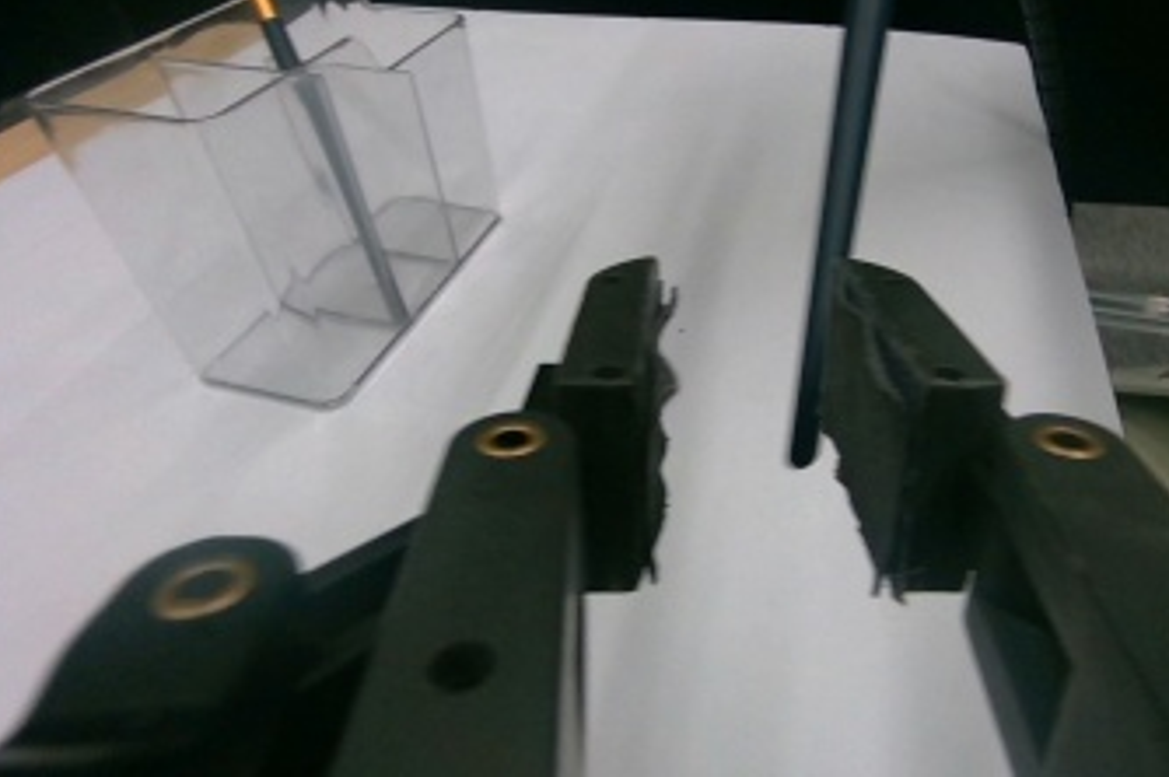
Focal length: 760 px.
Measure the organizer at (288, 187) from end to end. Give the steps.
True size ≈ 12.5 cm
Endpoints: (223, 9), (379, 357)
Apparent size = √((379 − 223)² + (357 − 9)²) = 381 px
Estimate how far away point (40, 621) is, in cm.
19.6
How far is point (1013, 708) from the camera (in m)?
0.07
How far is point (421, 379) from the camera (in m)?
0.26
